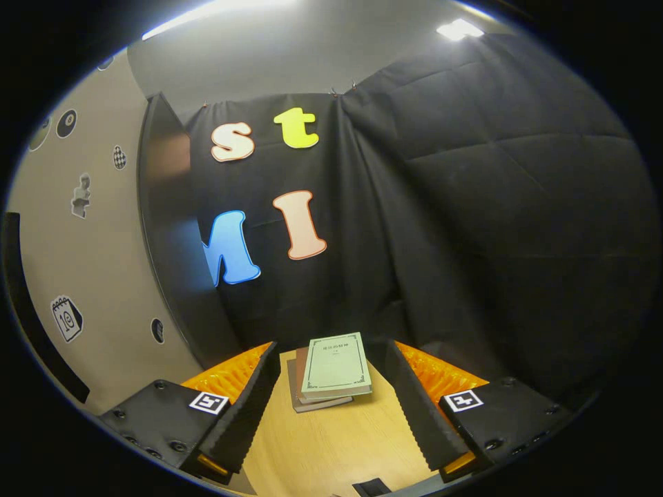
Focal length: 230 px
From the camera, how far is the spot at pixel (369,244)?
Answer:
80.5 centimeters
From the camera, how far is the spot at pixel (306,404)?
Answer:
42.9 centimeters
From the camera, how far is the spot at pixel (222,236)?
Answer:
72.3 centimeters
From the camera, how far is the spot at pixel (181,243)?
Answer:
37.6 centimeters
